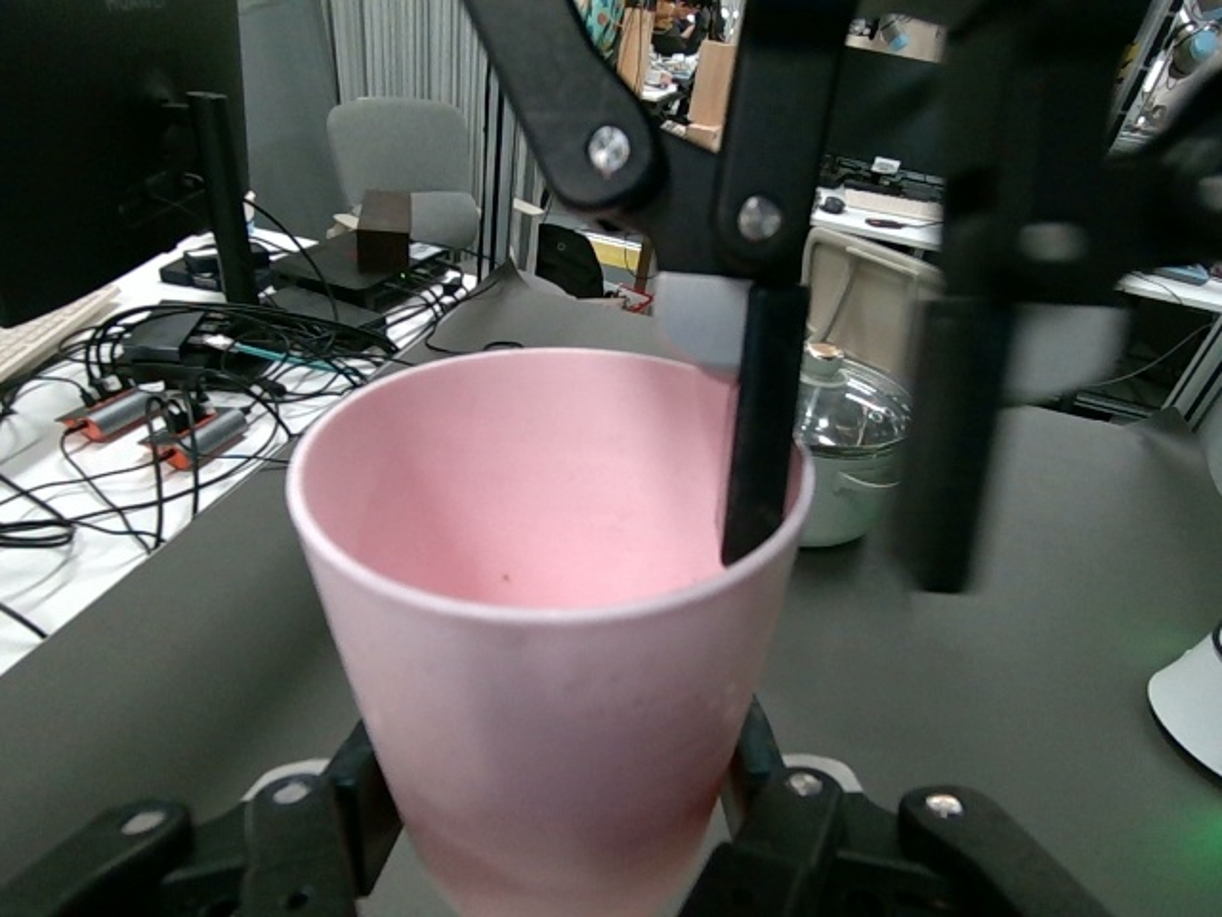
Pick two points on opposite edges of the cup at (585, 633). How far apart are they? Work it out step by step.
True span ~ 5.7 cm
Opposite edges: (333, 633), (770, 633)
Span in pixels = 770 - 333 = 437 px
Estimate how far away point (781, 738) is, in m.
0.607
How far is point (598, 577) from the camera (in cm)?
15.0
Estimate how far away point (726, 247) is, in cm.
9.9
